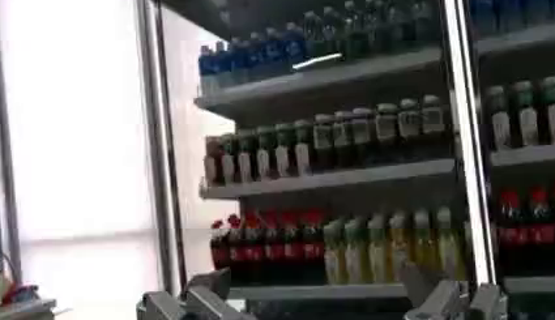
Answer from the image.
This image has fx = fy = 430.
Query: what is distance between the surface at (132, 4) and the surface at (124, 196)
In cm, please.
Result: Approx. 109.4cm
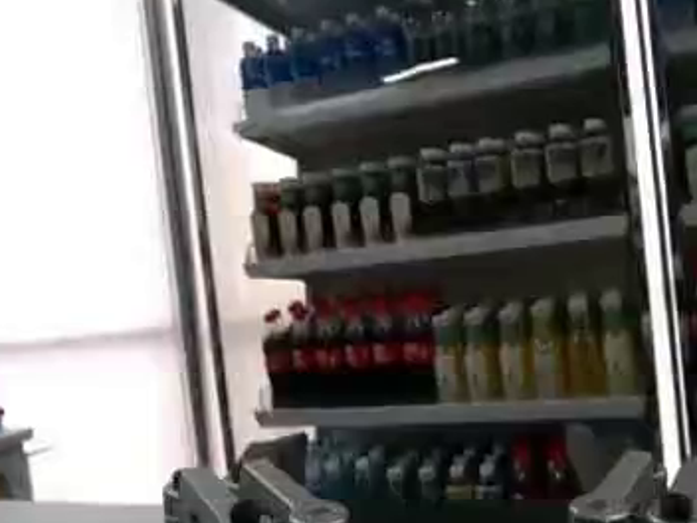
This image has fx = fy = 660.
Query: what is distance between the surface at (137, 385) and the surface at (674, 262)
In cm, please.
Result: Approx. 207.9cm
